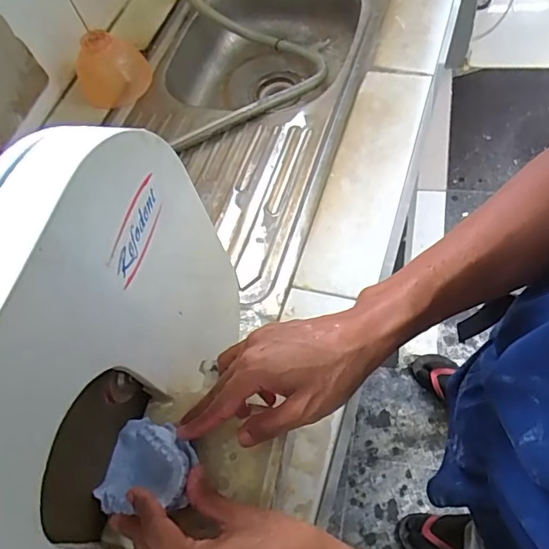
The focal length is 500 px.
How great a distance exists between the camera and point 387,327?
339mm

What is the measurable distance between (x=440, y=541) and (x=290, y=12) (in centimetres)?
121.6

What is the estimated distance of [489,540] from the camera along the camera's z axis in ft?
1.437

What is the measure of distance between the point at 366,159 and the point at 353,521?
0.935 m

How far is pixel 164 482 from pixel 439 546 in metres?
1.027

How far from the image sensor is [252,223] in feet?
2.300

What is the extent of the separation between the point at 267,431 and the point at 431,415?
107.7 centimetres

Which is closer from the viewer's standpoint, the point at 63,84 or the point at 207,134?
the point at 207,134

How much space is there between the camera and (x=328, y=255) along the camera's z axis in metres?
0.640

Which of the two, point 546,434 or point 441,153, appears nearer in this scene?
point 546,434

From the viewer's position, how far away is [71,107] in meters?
0.909

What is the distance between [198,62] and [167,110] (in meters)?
0.188

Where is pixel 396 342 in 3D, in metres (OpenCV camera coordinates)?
(0.087, 0.048, 0.340)

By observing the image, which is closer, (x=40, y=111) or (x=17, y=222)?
(x=17, y=222)

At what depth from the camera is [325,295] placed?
0.614 metres

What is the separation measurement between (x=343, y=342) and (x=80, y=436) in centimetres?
19.1

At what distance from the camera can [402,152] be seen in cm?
70.6

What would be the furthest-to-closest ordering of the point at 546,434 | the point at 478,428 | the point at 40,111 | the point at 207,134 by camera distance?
the point at 40,111, the point at 207,134, the point at 478,428, the point at 546,434

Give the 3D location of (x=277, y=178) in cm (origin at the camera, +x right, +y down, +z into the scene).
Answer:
(1.0, -13.6, 73.1)

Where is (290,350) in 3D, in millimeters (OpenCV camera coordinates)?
(13, 53, 340)

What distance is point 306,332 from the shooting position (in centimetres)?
35.1

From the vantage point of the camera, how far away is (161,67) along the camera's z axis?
3.109 ft

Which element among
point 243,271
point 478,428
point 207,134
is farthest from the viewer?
point 207,134
